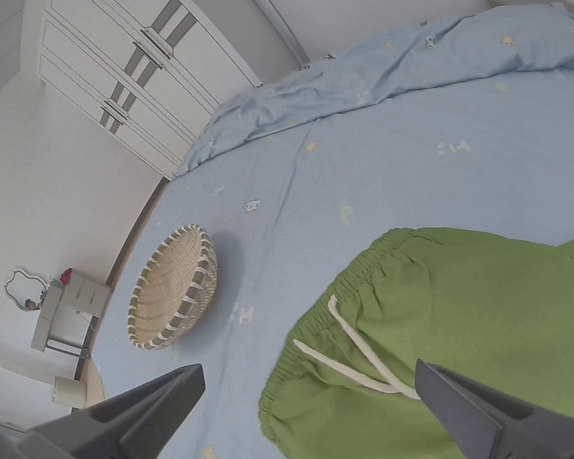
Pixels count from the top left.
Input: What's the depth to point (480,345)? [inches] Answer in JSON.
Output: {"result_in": 4.3}
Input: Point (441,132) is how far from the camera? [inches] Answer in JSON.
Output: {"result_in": 12.7}
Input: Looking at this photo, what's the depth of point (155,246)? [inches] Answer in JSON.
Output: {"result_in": 30.6}
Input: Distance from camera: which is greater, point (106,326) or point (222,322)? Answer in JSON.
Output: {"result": "point (106,326)"}
